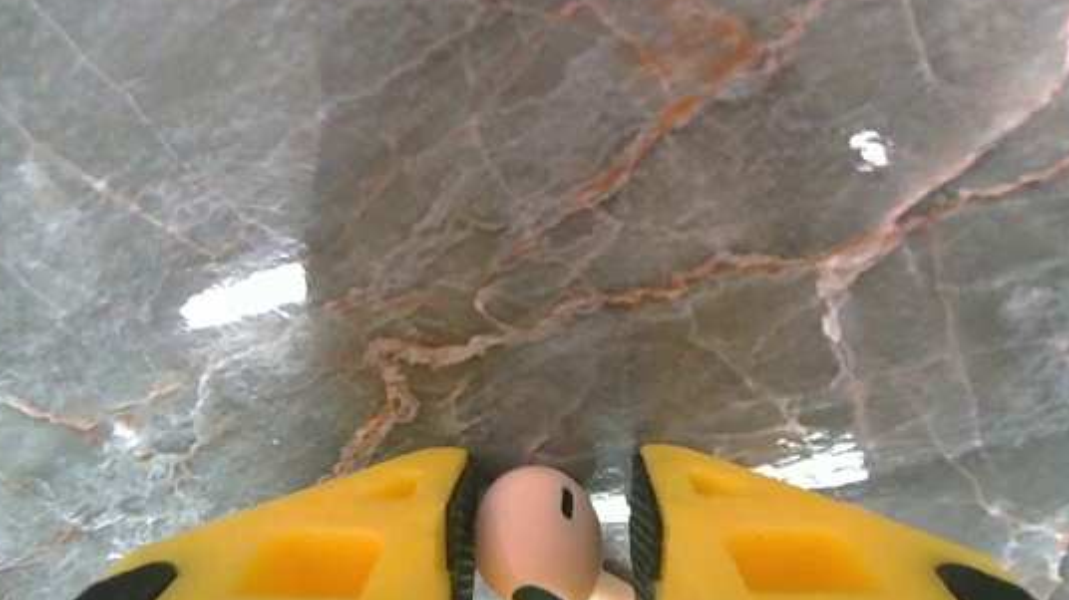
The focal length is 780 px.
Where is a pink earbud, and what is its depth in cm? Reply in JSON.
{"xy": [537, 549], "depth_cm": 8.6}
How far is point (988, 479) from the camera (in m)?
0.090
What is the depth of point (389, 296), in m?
0.081
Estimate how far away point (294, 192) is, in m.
0.075
